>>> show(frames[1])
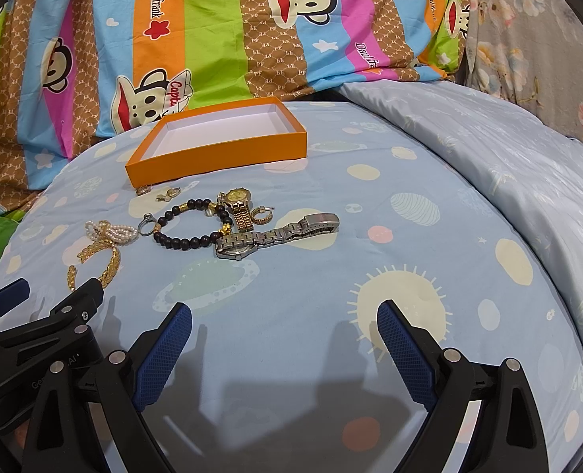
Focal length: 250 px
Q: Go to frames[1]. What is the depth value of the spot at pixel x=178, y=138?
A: roughly 34.2 centimetres
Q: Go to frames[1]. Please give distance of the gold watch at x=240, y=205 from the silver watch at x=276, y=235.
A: roughly 4.3 centimetres
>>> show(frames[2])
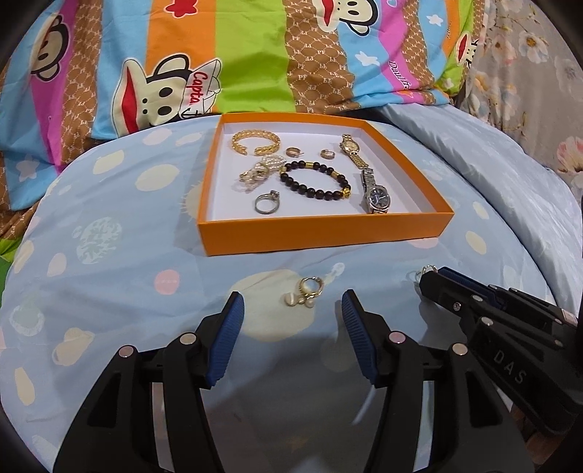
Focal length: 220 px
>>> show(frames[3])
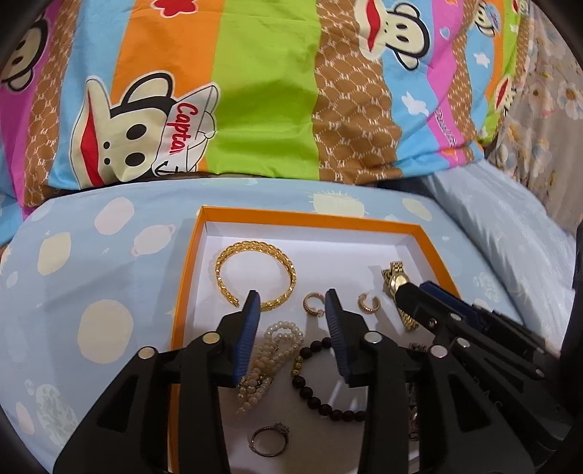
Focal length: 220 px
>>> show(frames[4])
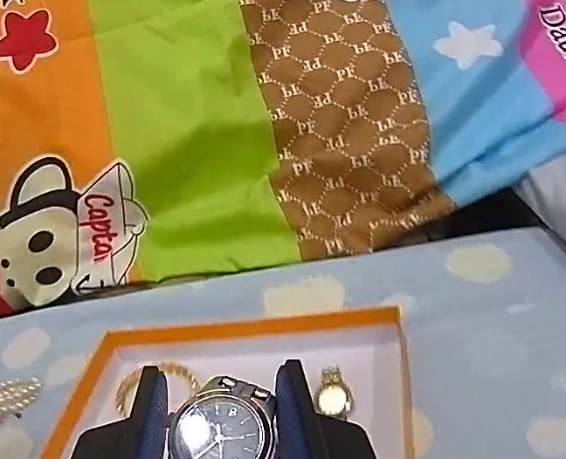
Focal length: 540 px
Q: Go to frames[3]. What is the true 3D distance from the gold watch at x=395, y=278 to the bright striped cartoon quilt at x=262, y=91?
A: roughly 26.1 centimetres
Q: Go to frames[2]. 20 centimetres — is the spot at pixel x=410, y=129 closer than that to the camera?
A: nope
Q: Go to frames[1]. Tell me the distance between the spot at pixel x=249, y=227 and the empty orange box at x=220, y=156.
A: roughly 10.5 centimetres
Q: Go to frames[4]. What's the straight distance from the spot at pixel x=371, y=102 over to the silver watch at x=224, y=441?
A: roughly 41.0 centimetres
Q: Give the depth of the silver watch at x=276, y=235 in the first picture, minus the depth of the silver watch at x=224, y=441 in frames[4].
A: 6.5 centimetres
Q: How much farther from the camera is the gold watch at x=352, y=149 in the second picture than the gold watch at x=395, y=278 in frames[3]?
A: 8.6 centimetres
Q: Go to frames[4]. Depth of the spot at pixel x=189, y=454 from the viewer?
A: roughly 11.0 centimetres
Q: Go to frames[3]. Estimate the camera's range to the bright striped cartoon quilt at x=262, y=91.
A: roughly 24.0 centimetres
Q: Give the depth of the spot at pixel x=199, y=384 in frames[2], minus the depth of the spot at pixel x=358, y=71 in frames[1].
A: -44.3 centimetres
